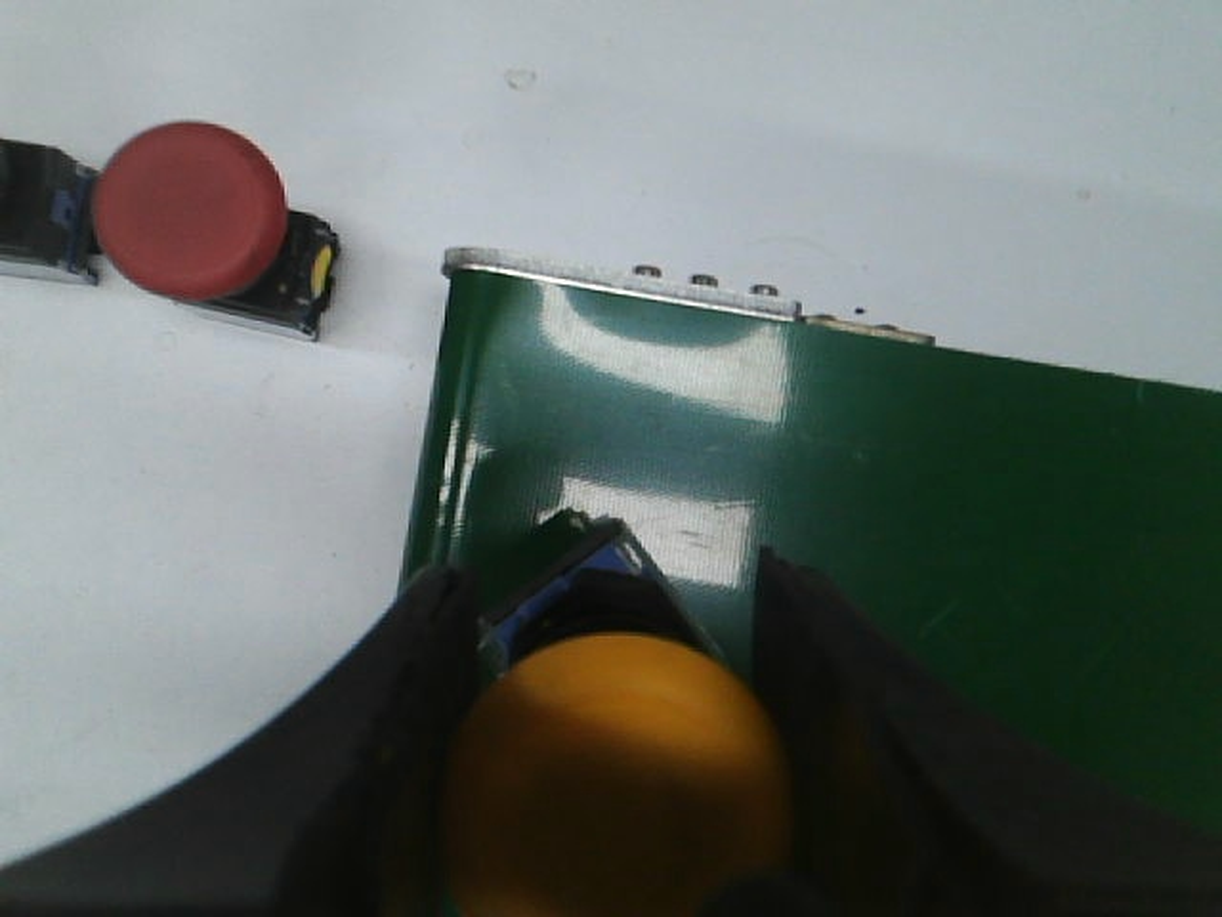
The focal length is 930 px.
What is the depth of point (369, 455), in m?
0.267
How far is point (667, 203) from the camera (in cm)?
28.3
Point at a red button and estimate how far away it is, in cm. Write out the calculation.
Position in the image: (188, 201)
Opposite edges: (190, 123), (190, 298)
Apparent span = 298 - 123 = 175 px
True span ≈ 3.7 cm
Distance = focal length × true span / apparent span = 930 × 3.7 / 175 = 19.7 cm
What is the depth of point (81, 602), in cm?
25.6
